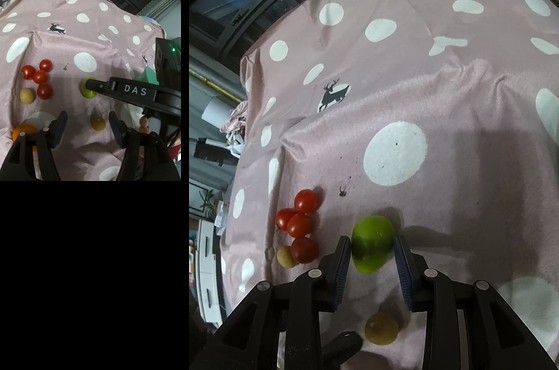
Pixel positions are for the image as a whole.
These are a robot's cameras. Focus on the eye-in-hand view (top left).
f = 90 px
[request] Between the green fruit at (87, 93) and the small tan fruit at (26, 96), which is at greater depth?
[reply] the green fruit
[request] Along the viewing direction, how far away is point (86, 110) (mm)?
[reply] around 159 mm
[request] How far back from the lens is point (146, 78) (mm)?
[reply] around 191 mm
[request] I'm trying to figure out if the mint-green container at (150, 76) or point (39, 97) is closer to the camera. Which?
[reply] point (39, 97)
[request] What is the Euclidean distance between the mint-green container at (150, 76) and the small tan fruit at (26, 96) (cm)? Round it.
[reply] around 29 cm
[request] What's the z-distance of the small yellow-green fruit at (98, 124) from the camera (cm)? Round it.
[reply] around 13 cm
